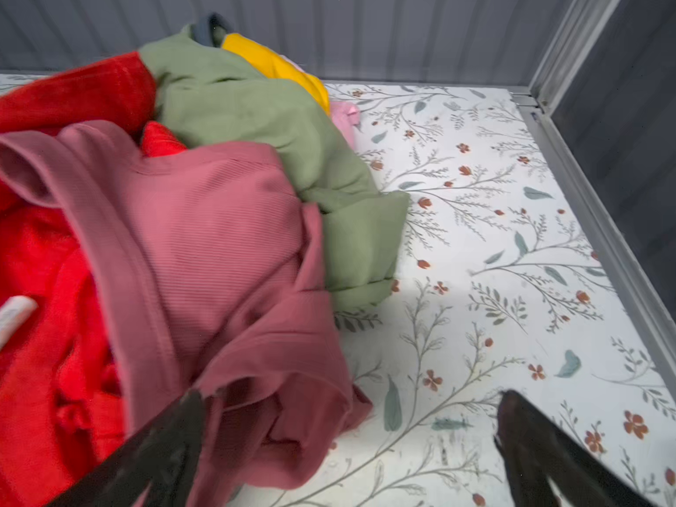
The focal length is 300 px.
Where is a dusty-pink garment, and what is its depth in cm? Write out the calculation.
Position in the image: (198, 234)
Opposite edges: (127, 135), (305, 481)
Size in the image = sqrt((305 - 127)**2 + (481 - 135)**2) = 389 px
Actual size ~ 22.8 cm
Depth = focal length * actual size / size in the image = 300 * 22.8 / 389 = 17.6 cm
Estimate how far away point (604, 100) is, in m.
0.391
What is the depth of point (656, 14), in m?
0.327
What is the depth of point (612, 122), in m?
0.379
